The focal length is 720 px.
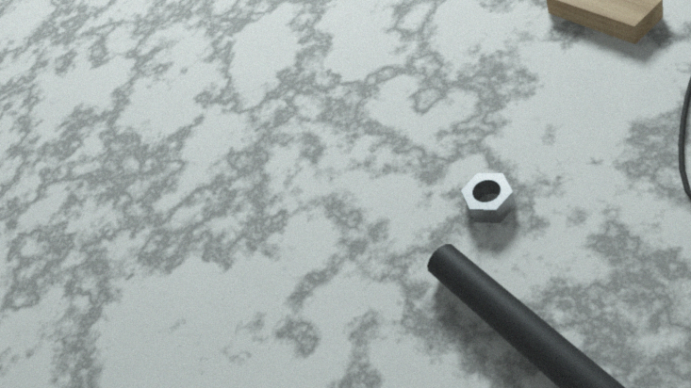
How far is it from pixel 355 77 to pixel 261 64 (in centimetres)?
11.5

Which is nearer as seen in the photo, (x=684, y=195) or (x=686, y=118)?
(x=684, y=195)

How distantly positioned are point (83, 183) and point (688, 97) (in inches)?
21.22

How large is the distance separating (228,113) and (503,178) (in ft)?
0.97

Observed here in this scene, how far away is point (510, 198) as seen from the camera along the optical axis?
503 millimetres

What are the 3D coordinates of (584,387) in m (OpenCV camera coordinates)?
(0.131, 0.107, 0.396)

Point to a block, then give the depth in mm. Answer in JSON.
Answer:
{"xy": [605, 7], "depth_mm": 579}

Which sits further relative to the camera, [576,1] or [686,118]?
[576,1]

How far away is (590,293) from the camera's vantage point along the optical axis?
454 mm

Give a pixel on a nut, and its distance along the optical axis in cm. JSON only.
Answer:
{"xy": [485, 187], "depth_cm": 52.2}

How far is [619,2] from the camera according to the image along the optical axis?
0.58m

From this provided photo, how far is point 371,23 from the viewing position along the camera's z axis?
70.1 centimetres

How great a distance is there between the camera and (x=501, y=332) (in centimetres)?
43.9

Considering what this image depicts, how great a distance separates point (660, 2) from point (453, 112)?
182 millimetres

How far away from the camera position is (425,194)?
21.56 inches

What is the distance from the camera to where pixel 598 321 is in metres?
0.44

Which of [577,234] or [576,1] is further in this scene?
[576,1]

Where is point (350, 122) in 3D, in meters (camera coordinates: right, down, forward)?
(0.004, -0.062, 0.624)

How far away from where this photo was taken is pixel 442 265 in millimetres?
475
